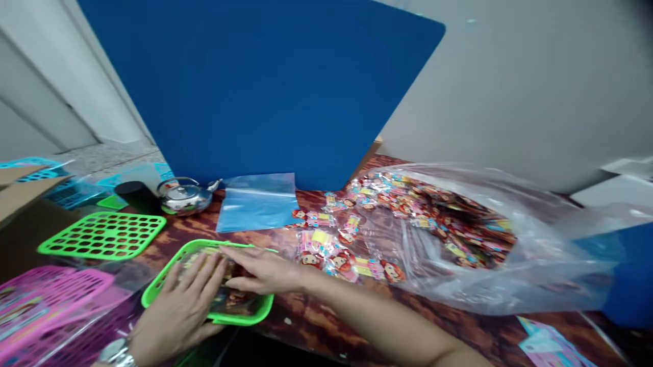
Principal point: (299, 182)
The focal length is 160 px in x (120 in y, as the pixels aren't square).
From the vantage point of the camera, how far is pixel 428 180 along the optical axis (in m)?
0.696

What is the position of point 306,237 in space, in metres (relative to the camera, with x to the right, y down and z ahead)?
(0.021, 0.212, 0.463)

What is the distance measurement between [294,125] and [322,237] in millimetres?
563

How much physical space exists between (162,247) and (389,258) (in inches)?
24.02

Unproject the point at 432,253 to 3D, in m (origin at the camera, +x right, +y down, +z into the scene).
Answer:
(0.400, 0.285, 0.482)

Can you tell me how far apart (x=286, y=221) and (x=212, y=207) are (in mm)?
248

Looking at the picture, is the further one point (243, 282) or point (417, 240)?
point (417, 240)

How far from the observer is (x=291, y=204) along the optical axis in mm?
584

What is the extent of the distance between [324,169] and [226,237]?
0.453 m

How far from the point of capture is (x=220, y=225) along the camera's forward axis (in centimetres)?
47.3

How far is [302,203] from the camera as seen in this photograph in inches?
23.46

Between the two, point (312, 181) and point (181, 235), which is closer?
point (181, 235)

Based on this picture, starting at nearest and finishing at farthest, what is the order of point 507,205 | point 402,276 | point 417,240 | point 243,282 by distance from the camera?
point 243,282 < point 402,276 < point 417,240 < point 507,205

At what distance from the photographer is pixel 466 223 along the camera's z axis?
589 mm

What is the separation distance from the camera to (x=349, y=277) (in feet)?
1.309

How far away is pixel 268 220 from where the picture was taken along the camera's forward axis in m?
0.506

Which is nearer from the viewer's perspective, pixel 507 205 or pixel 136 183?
pixel 136 183

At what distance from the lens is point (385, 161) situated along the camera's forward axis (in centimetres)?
106.9

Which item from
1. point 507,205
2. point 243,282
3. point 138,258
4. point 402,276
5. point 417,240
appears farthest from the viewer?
point 507,205

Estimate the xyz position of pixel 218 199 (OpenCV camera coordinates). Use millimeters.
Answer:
(-280, 79, 555)

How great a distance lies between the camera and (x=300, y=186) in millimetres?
697

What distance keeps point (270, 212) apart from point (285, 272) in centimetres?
30.4

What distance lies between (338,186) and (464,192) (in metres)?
0.528
